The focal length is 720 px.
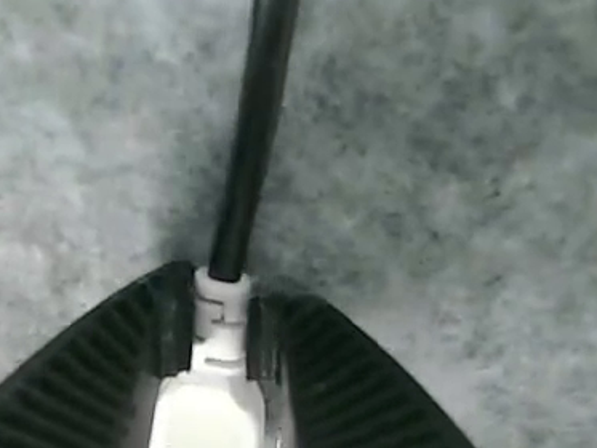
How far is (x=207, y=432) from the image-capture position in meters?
0.124

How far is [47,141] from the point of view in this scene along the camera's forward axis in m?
0.104

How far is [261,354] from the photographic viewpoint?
0.113m

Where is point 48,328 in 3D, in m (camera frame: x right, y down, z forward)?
(-0.043, 0.018, 0.124)

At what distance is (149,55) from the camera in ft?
0.318

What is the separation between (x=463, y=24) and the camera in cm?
9.5

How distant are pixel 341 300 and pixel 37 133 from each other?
55 mm

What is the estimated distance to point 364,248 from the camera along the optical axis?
0.115 metres

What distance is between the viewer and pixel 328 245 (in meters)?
0.115

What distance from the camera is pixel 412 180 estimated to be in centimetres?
10.8

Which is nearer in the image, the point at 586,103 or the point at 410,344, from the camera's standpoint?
the point at 586,103

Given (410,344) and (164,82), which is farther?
(410,344)

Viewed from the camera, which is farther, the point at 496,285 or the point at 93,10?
the point at 496,285

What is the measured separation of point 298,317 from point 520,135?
0.043 meters

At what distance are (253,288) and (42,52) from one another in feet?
0.160

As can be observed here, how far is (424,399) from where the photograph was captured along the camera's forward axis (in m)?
0.096

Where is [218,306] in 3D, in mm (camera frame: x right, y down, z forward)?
(-13, 13, 114)

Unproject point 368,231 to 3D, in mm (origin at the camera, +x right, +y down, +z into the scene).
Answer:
(11, 1, 113)

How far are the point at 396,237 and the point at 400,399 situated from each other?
27mm

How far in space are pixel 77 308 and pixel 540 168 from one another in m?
0.077

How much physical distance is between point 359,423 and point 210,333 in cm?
3.3
